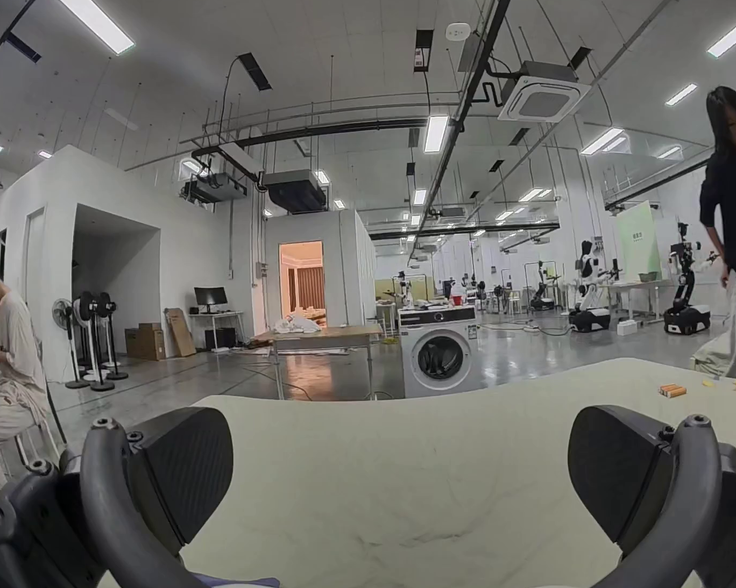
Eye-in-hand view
Which one is closer up, the spot at (x=279, y=475) or the spot at (x=164, y=407)?
Answer: spot at (x=279, y=475)
Can you tell how far the spot at (x=248, y=475) is from the camera (centimetres)? Roughly is fine. Just the number.
Answer: 66
Give the depth of the spot at (x=255, y=217) relative to the camera. Report lengths in centimetres. Roughly is fine. Just the number.
Answer: 688
If I'm looking through this camera, how far away is the spot at (x=613, y=44) (centimetres)? Roughly is fine. Just the number.
Answer: 314
Hey, which is nearer the camera, the spot at (x=508, y=235) or the spot at (x=363, y=76)?
Answer: spot at (x=363, y=76)
Find the distance between the spot at (x=255, y=217) and the spot at (x=279, y=475). Report lengths in centimetres. Roughly is fine. Just the number.
Answer: 705
The spot at (x=508, y=235) and the spot at (x=363, y=76): distance (centimetres)? Roughly is fine. Just the number.
Answer: 618
